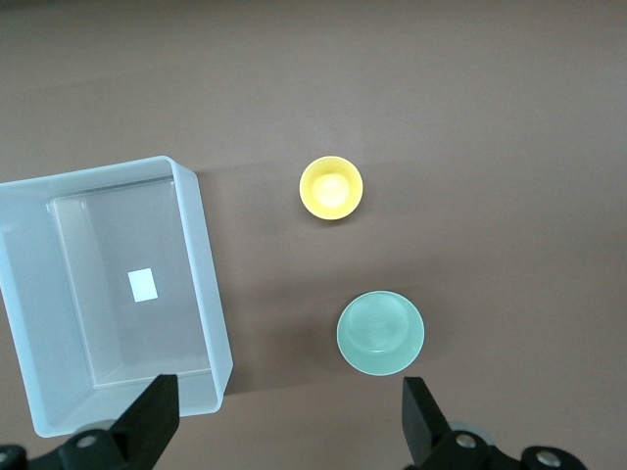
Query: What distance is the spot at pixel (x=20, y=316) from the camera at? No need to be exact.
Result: Around 18 in.
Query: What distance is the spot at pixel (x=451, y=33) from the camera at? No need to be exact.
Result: Around 20 in.
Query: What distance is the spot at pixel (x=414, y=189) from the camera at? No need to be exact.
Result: Around 21 in.
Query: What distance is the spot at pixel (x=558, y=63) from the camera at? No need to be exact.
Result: Around 20 in.
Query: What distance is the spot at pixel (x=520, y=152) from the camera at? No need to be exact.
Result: Around 21 in.
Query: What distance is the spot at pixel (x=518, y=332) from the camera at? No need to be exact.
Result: Around 22 in.
